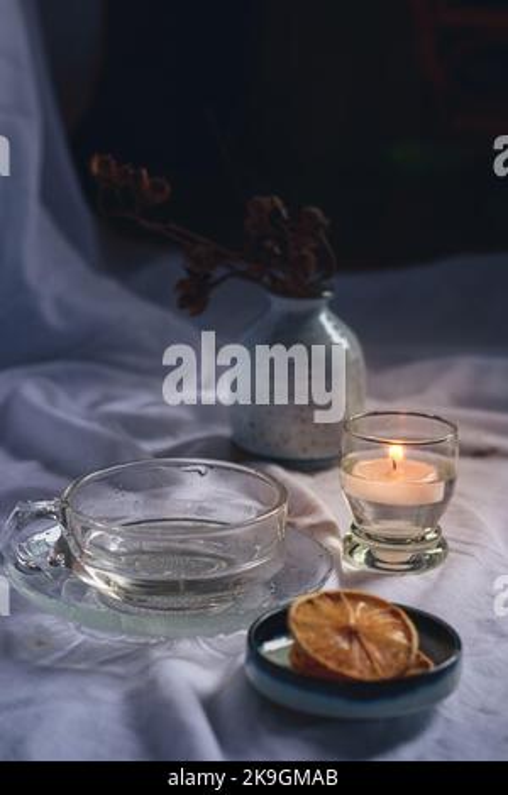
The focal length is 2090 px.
How long do you think the glass candle holder located at 397,489 is?
1) 5.0 inches 2) 3.5 inches 3) 7.2 inches 4) 10.5 inches
=> 2
How long do you think the dried orange slice located at 354,635 is?
1) 2.4 inches 2) 7.0 inches 3) 4.1 inches
=> 1
How long do you think the dark blue ceramic dish located at 353,692 is?
1) 1.0 inches 2) 2.0 inches 3) 3.8 inches
=> 3
